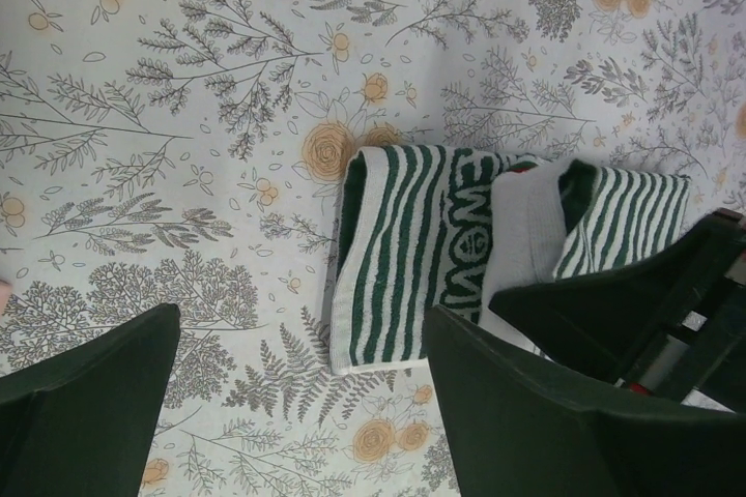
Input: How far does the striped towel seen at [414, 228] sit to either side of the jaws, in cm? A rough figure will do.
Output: right by 8 cm
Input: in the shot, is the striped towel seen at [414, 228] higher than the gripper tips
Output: yes
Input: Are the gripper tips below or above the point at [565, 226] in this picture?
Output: below
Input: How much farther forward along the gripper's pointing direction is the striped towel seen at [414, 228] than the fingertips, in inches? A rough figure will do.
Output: ~6 in
